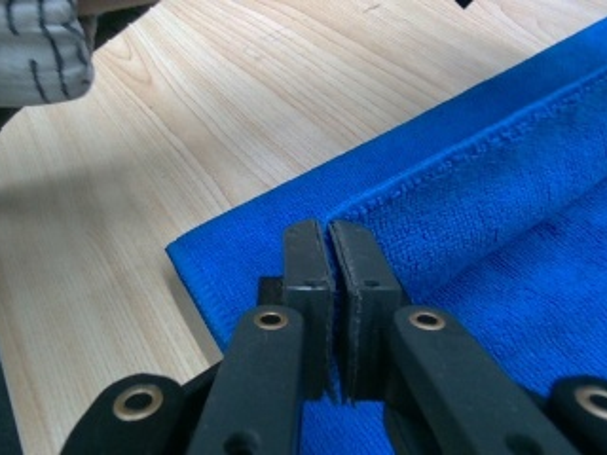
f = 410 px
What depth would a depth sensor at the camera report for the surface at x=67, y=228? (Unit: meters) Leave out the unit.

0.204

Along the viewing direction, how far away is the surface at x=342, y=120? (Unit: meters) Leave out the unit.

0.236

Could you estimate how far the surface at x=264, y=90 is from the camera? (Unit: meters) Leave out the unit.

0.260

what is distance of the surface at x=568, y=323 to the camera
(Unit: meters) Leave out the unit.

0.153

